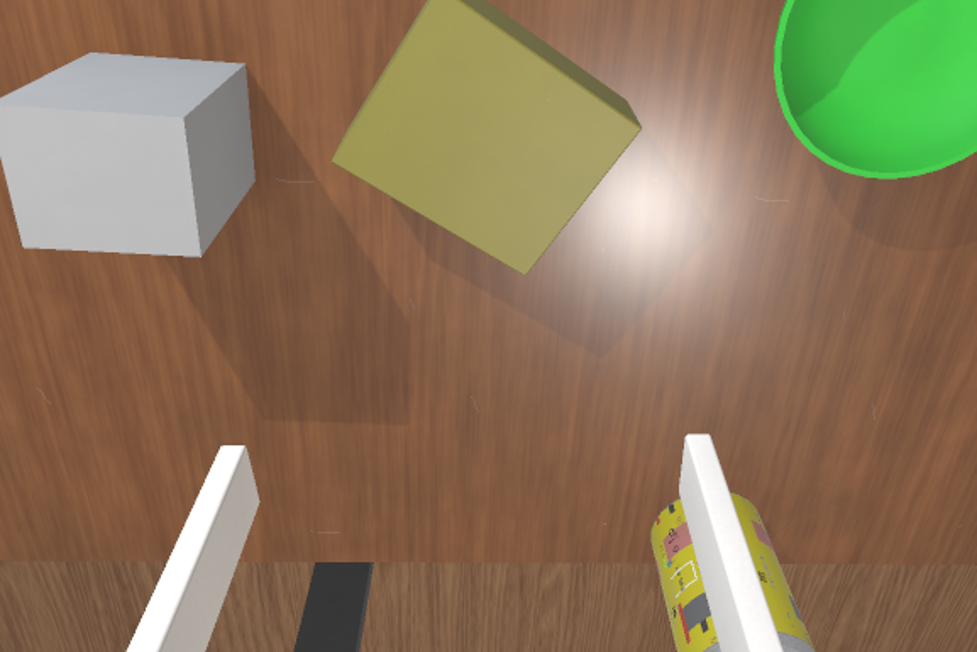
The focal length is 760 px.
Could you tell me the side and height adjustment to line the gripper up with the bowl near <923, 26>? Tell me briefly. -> Slide 20.6 cm to the right and 3.7 cm up.
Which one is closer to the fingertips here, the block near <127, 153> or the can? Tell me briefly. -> The closer one is the block.
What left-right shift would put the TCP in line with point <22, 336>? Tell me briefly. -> 25.9 cm to the left, more or less.
